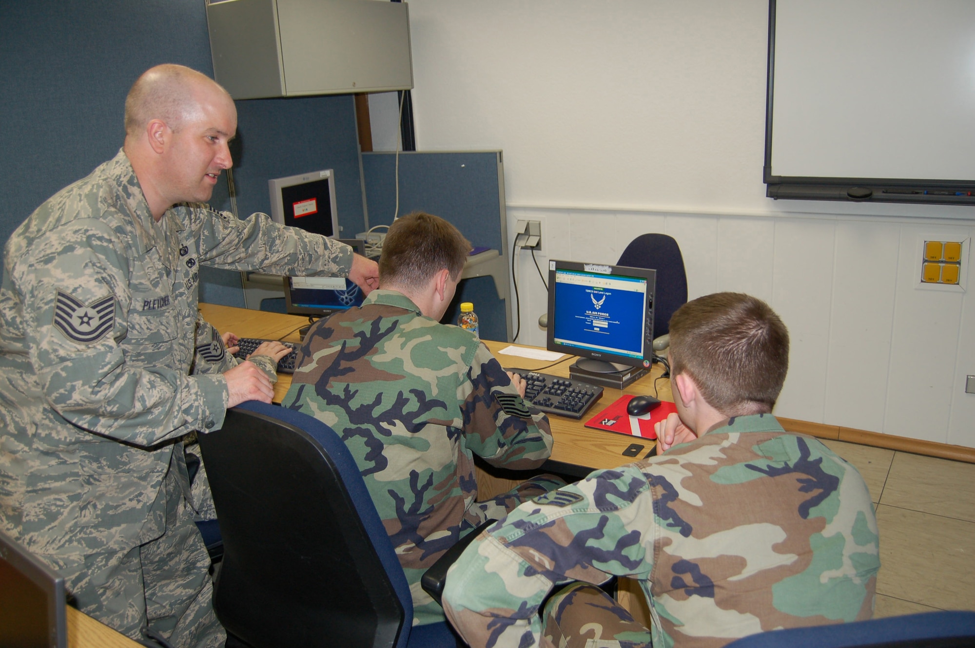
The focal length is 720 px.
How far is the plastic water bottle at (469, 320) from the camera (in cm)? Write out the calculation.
Opposite edges: (472, 303), (474, 335)
Actual span ~ 11.5 cm
Span in pixels = sqrt((474 - 472)**2 + (335 - 303)**2) = 32 px
Distance from the camera = focal length * actual span / span in pixels = 720 * 11.5 / 32 = 258.8 cm
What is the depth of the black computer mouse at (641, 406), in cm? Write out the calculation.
Opposite edges: (626, 406), (660, 403)
Actual span ~ 9.0 cm
Span in pixels = sqrt((660 - 626)**2 + (406 - 403)**2) = 34 px
Distance from the camera = focal length * actual span / span in pixels = 720 * 9.0 / 34 = 190.6 cm
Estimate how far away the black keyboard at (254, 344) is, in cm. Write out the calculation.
Opposite edges: (237, 343), (297, 358)
Actual span ~ 21.5 cm
Span in pixels = sqrt((297 - 237)**2 + (358 - 343)**2) = 62 px
Distance from the camera = focal length * actual span / span in pixels = 720 * 21.5 / 62 = 249.7 cm
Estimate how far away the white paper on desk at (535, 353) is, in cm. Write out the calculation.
Opposite edges: (502, 348), (561, 358)
Actual span ~ 19.9 cm
Span in pixels = sqrt((561 - 502)**2 + (358 - 348)**2) = 60 px
Distance from the camera = focal length * actual span / span in pixels = 720 * 19.9 / 60 = 238.8 cm
